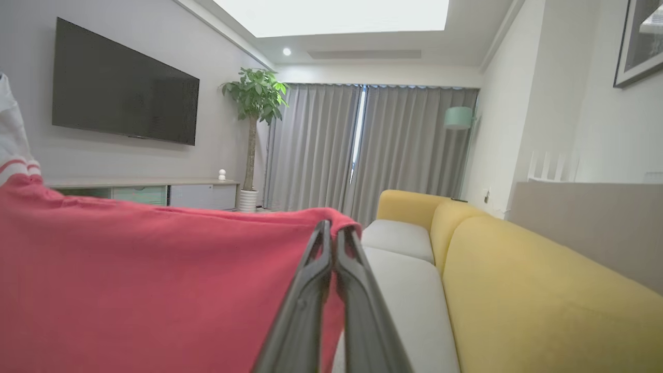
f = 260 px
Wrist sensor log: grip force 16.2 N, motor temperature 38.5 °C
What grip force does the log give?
16.2 N

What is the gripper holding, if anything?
A red piece of fabric, likely a garment

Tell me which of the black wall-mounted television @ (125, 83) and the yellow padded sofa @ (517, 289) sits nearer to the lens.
The yellow padded sofa

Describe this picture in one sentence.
A gripper holds up a red piece of clothing with white parts in a living room with a yellow and grey sofa, a wall-mounted TV, a potted plant and closed grey curtains.

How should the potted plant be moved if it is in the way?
By its pot, kept upright, not by the leaves

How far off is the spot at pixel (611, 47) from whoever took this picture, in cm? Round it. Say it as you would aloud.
One hundred fourteen centimetres

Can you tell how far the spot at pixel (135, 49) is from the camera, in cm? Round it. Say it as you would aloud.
Two hundred seven centimetres

